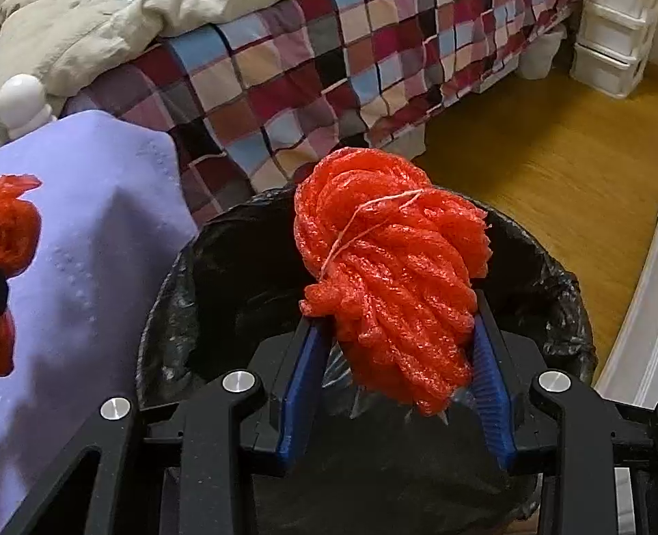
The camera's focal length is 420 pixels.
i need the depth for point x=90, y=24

14.3 in

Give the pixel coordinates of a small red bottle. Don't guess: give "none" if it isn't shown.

none

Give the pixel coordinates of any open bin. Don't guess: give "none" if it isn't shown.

x=207, y=264

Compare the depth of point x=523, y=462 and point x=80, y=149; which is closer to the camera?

Point x=523, y=462

